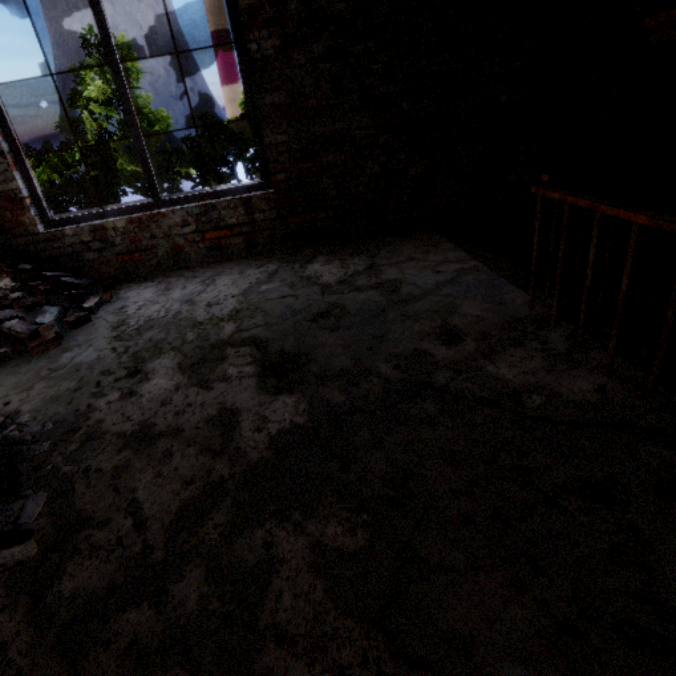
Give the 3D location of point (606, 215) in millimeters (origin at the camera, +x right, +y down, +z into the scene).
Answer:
(1722, -794, 2856)

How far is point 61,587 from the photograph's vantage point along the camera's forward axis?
5.14 ft

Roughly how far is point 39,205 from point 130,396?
3188 mm

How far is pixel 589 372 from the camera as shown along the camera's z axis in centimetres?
234

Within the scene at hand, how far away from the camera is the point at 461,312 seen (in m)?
3.09

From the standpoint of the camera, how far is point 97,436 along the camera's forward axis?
2.33 metres

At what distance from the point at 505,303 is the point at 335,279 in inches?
59.3

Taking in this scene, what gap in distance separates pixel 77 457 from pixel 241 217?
3.22m

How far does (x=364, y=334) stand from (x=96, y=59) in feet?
72.7

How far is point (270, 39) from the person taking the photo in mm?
3961

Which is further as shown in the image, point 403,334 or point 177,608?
point 403,334

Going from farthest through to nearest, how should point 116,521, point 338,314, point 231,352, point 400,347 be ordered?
point 338,314 > point 231,352 > point 400,347 > point 116,521

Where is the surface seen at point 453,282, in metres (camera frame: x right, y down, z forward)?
(0.94, -0.46, 3.56)

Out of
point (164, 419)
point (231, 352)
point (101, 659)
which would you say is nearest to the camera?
point (101, 659)

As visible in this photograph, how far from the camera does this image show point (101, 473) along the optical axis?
81.6 inches

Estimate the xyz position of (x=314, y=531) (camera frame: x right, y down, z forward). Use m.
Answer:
(-0.10, 0.75, 1.67)

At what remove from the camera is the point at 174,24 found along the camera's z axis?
237 ft

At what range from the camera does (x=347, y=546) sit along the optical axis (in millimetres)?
1606

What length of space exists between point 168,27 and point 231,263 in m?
89.2

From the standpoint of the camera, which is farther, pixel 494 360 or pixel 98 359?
pixel 98 359

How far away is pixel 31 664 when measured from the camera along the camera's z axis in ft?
4.41

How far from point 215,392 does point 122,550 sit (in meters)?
1.04
